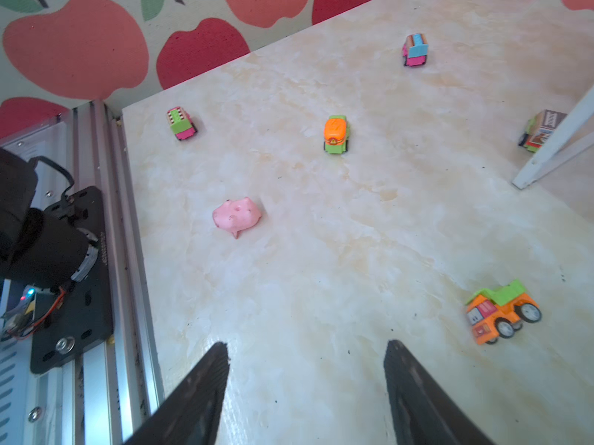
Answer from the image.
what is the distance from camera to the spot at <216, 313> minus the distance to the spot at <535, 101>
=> about -2.1 inches
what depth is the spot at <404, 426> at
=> about 3.1 inches
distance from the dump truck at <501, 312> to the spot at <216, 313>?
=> about 9.4 inches
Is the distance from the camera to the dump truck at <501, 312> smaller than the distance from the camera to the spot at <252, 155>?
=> yes
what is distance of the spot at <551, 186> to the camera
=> about 9.7 inches
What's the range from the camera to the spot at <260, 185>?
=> about 12.1 inches
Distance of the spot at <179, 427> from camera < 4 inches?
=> yes
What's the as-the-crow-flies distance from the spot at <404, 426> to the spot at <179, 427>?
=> about 2.6 inches
